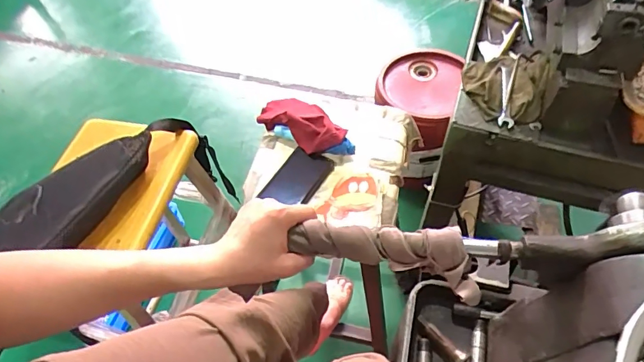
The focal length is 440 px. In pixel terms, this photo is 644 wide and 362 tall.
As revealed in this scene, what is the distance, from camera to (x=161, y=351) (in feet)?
1.64

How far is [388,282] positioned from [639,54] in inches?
35.97

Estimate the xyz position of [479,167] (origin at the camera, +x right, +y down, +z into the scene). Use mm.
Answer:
(290, -25, 813)

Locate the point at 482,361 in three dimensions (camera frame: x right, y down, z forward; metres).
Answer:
(0.201, 0.226, 0.552)

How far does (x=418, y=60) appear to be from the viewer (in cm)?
138.6

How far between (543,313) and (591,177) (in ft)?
1.36

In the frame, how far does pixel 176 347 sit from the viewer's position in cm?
51.2

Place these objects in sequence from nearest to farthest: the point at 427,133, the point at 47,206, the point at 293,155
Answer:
1. the point at 47,206
2. the point at 293,155
3. the point at 427,133

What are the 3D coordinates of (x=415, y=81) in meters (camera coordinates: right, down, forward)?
(0.292, -0.311, 1.378)

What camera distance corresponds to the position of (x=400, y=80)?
139.3 centimetres

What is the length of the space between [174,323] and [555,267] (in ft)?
1.42

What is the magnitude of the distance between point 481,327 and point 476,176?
1.106 ft

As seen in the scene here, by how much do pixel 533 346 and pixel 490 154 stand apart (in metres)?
0.41

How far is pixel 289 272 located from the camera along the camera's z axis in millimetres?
423

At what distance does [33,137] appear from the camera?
1707 mm

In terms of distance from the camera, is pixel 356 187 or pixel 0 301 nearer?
pixel 0 301

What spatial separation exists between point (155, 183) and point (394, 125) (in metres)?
0.42

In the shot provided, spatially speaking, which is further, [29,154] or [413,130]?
[29,154]

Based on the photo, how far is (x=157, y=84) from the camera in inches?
72.17

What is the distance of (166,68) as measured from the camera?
1.86 meters

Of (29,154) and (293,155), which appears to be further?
(29,154)

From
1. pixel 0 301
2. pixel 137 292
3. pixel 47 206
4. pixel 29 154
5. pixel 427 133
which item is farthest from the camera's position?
pixel 29 154

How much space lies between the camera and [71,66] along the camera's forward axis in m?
1.94
